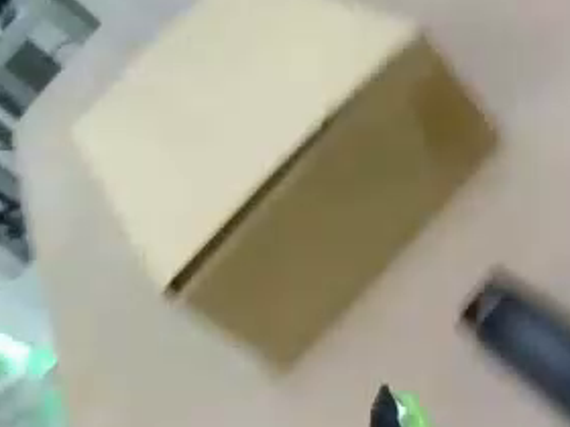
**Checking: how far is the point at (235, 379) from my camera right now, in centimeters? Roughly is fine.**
43 centimeters

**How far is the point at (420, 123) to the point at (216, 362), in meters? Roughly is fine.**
0.20 meters

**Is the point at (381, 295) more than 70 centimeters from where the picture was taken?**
nope

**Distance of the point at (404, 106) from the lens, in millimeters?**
363 millimeters

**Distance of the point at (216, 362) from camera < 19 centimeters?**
nope

